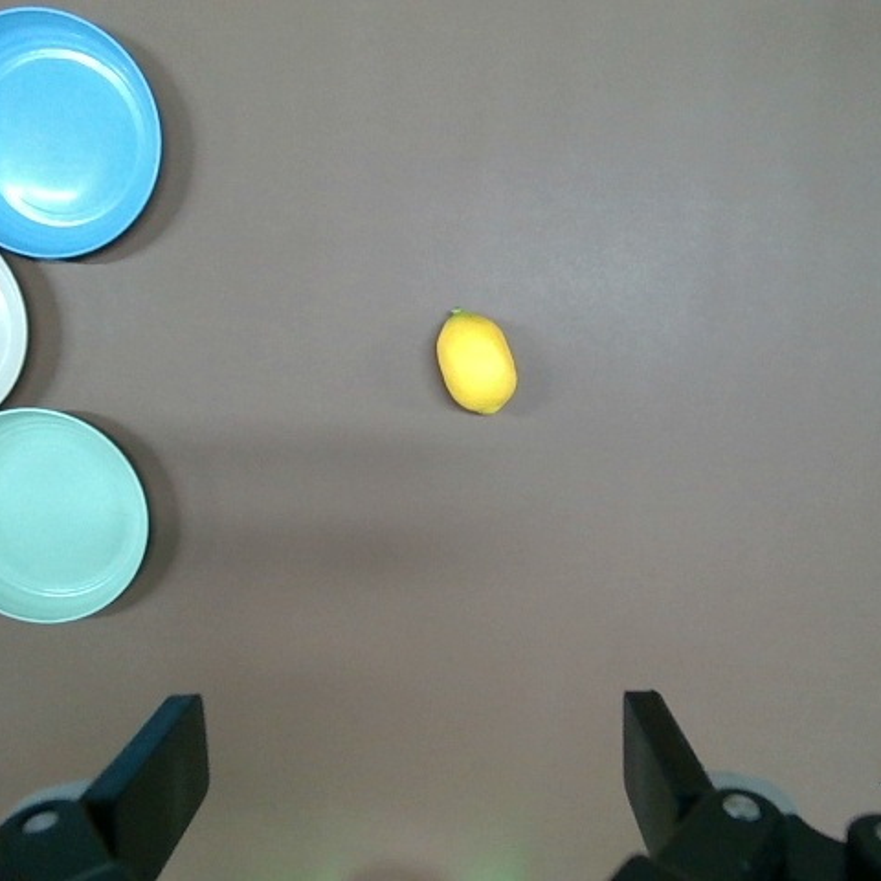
Query: Robot self-check: advance 100 centimetres in gripper direction; still short of the lemon? (Y/N)
Result: N
Query: Self-check: in my camera frame, up or down to aim at the lemon?
Result: Up
Query: left shift needed to align gripper with the lemon? (Y/N)
Result: N
